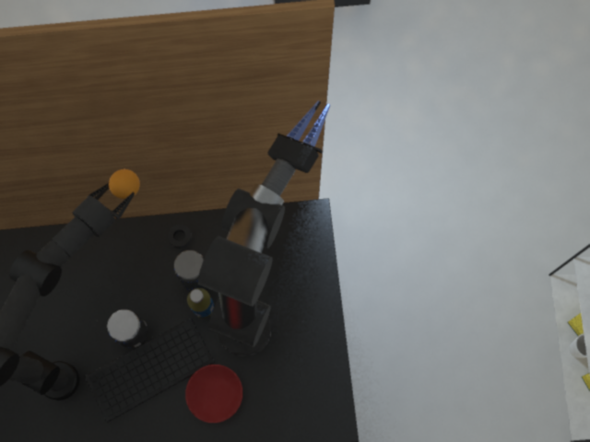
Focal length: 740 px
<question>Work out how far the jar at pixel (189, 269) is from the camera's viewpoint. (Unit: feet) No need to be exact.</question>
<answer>It's 6 feet away.</answer>
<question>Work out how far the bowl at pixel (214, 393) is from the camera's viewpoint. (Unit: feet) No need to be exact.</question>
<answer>It's 6 feet away.</answer>
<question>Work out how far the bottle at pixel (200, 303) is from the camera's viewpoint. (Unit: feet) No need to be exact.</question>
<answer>It's 6 feet away.</answer>
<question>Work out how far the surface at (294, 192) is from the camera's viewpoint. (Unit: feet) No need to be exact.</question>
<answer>It's 8 feet away.</answer>
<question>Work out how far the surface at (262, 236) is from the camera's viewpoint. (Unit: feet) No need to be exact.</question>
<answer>It's 5 feet away.</answer>
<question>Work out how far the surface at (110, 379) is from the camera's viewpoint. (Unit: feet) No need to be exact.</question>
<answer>It's 6 feet away.</answer>
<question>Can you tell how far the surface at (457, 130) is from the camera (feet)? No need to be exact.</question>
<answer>Around 9 feet.</answer>
